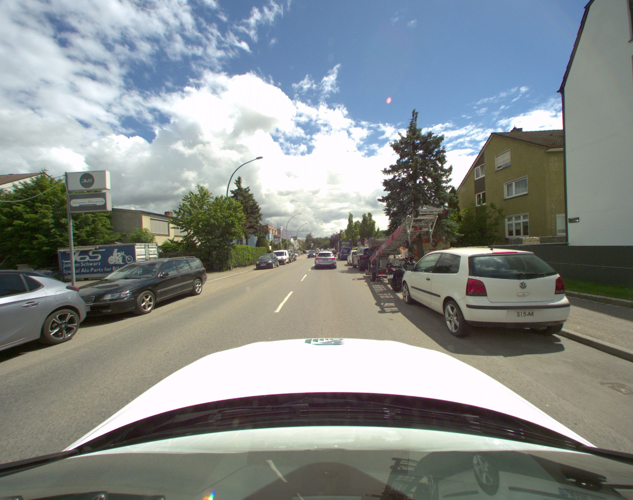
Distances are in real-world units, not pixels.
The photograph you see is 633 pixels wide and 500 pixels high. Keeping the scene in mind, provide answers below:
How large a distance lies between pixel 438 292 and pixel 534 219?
18927 mm

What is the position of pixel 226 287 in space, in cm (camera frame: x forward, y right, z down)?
(1082, -433, 176)

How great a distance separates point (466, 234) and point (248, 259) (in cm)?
2146

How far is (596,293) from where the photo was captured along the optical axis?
5586 millimetres

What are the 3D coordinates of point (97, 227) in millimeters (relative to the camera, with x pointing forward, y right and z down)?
(19845, -18697, -1711)

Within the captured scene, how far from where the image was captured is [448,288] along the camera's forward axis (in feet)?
13.9

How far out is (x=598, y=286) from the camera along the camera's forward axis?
20.4 feet

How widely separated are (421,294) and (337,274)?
925 centimetres

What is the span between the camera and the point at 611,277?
6241 mm

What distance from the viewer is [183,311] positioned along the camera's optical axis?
641cm

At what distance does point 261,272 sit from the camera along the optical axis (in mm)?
17963

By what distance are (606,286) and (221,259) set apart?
2106cm

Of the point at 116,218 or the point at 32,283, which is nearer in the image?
the point at 32,283

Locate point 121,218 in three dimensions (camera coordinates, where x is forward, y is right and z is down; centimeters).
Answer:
(2344, -1970, -295)

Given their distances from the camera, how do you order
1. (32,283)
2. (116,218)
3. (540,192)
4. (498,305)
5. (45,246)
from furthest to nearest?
(116,218), (45,246), (540,192), (32,283), (498,305)

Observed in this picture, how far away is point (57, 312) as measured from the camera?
4365 mm

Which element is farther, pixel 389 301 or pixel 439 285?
pixel 389 301

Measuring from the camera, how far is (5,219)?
59.4 feet

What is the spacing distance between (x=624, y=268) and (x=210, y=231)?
73.0 ft

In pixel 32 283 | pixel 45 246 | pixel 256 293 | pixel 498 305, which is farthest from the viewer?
pixel 45 246

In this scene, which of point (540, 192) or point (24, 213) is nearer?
point (540, 192)

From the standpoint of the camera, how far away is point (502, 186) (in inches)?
805

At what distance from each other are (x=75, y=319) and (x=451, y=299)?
715 centimetres
